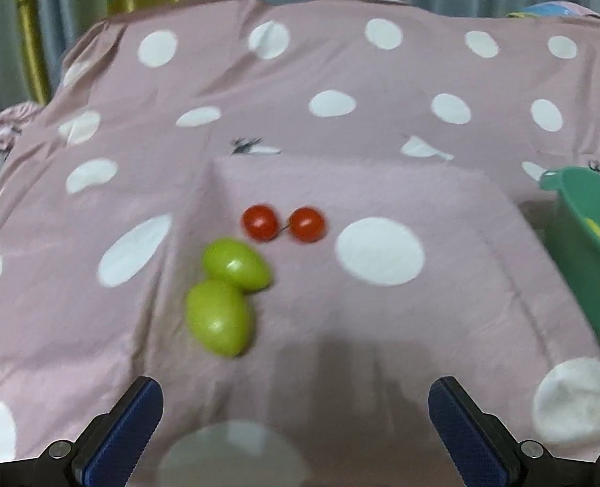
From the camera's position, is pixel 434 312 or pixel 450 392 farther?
pixel 434 312

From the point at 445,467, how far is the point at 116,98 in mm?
622

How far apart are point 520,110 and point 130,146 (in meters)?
0.632

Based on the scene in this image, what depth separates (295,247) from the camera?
10.00 inches

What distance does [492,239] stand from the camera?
23.9 centimetres

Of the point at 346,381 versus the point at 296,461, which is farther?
the point at 346,381

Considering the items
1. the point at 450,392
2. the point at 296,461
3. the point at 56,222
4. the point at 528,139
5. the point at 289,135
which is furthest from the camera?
the point at 528,139

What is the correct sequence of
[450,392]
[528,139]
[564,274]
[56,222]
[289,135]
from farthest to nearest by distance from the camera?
1. [528,139]
2. [289,135]
3. [56,222]
4. [564,274]
5. [450,392]

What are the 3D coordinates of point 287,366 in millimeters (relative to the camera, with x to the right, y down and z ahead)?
(-7, 69, 178)

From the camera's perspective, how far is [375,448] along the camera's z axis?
0.139m

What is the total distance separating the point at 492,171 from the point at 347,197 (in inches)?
8.86

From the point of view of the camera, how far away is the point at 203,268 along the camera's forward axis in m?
0.216

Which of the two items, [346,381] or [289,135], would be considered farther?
[289,135]

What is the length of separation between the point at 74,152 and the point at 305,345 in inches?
17.24

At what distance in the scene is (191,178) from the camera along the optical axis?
0.282m

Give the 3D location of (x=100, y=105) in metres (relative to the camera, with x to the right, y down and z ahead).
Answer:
(-0.328, -0.242, 0.450)

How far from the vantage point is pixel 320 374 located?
0.571ft

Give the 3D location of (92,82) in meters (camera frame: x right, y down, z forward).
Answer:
(-0.351, -0.291, 0.444)

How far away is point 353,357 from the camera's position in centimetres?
18.2

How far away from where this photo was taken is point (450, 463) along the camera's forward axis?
5.04 inches

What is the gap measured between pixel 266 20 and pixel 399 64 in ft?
0.767

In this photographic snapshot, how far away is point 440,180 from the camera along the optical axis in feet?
0.967

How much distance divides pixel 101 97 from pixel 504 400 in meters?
0.646
